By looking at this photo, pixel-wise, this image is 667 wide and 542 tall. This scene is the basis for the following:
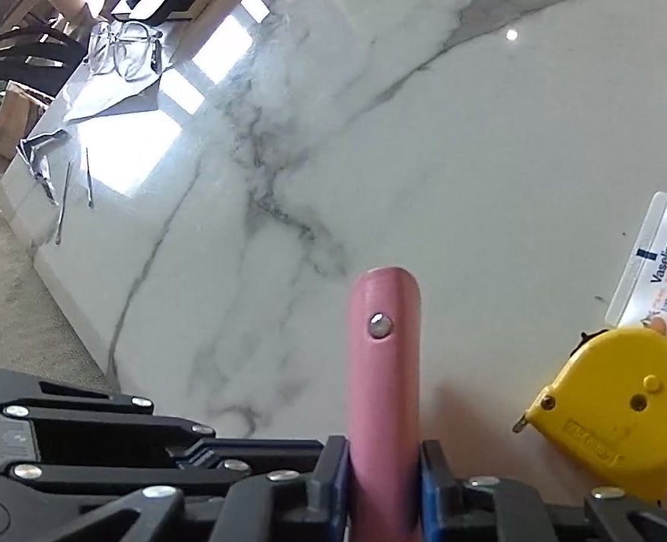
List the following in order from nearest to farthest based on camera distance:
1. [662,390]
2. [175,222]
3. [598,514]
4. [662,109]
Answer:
[598,514]
[662,390]
[662,109]
[175,222]

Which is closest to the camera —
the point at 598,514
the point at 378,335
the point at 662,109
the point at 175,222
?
the point at 598,514

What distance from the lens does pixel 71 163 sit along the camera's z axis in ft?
1.404

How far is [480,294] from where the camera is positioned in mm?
216

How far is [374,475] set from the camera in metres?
0.120

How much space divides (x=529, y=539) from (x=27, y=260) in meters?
0.512

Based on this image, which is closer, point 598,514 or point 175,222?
point 598,514

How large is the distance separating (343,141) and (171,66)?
19.9 cm

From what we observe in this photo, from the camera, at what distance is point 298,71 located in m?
0.324

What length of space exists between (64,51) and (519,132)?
1.213 m

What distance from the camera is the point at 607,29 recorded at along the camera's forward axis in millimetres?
234

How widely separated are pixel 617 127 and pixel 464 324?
10.7cm

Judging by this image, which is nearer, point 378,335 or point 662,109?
point 378,335

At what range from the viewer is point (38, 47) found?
1075 millimetres

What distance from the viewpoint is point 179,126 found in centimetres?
36.3

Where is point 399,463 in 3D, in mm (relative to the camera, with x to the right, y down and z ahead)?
(14, 42, 120)

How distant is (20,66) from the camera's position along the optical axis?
1.004 meters

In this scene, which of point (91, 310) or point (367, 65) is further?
point (91, 310)

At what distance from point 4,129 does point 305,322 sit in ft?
2.508

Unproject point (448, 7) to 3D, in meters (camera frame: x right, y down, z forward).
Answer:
(0.060, -0.147, 0.288)

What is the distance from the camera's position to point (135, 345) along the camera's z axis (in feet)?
0.992

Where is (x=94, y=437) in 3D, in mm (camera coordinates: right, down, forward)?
(-75, 50, 160)

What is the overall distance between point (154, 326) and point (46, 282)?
0.141m
